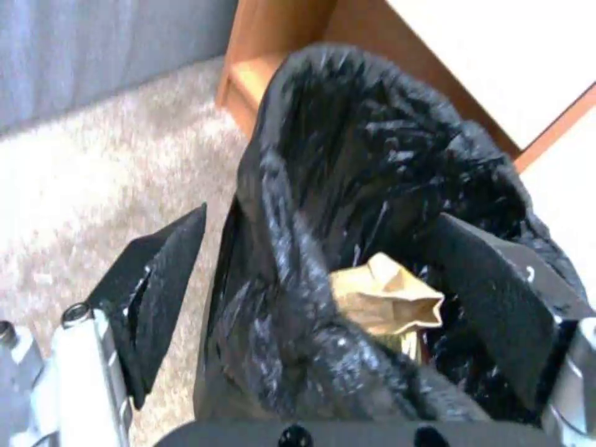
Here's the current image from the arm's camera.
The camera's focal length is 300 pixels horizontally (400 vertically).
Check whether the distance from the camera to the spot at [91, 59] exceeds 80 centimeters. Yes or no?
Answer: no
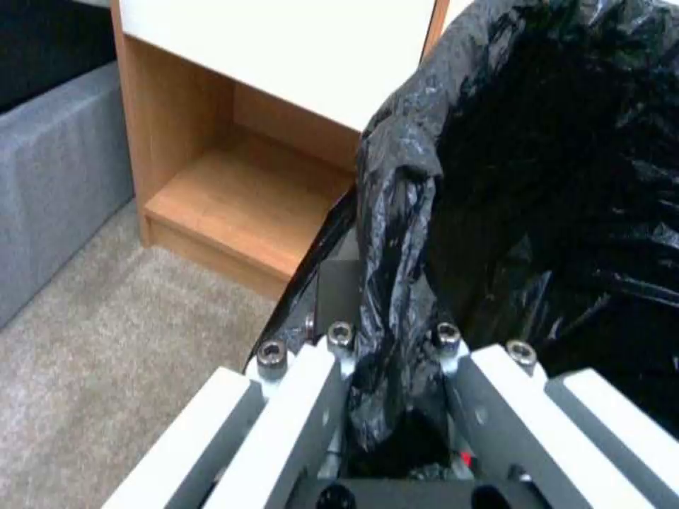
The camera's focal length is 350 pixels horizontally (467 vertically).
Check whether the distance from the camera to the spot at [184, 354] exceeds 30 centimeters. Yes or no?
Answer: yes
